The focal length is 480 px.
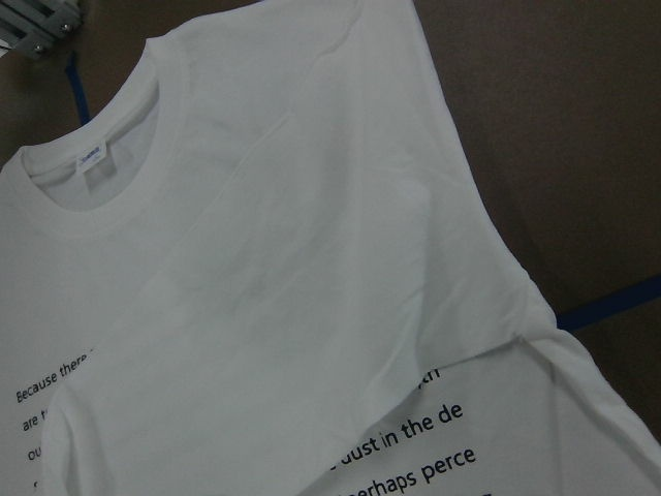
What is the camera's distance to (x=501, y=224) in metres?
0.27

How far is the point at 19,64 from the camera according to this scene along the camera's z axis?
0.44m

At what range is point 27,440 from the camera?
0.37 m

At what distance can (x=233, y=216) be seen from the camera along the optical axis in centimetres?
33.2

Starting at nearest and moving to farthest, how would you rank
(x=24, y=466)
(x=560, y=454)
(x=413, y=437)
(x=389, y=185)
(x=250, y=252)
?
(x=560, y=454) → (x=413, y=437) → (x=389, y=185) → (x=250, y=252) → (x=24, y=466)

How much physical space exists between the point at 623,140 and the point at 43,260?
0.42 m

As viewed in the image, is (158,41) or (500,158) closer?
(500,158)

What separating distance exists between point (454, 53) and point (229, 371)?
24.7 cm

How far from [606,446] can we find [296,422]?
0.547ft

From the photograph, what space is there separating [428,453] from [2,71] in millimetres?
490

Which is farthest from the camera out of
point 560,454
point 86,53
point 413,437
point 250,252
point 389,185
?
point 86,53

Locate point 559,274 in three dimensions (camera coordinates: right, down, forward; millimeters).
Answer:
(121, 15, 254)

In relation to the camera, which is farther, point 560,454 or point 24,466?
point 24,466

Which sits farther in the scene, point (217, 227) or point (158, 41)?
point (158, 41)

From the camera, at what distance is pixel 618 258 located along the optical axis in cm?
24.5

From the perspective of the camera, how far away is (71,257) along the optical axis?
382mm

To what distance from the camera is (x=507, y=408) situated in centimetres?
25.0

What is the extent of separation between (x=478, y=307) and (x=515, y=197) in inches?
2.57

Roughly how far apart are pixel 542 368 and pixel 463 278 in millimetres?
60

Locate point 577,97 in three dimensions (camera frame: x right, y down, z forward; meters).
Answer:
(0.136, -0.083, 0.264)

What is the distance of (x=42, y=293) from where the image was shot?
1.269ft

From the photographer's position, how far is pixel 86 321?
36.6 cm

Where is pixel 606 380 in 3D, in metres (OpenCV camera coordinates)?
(0.138, 0.067, 0.239)
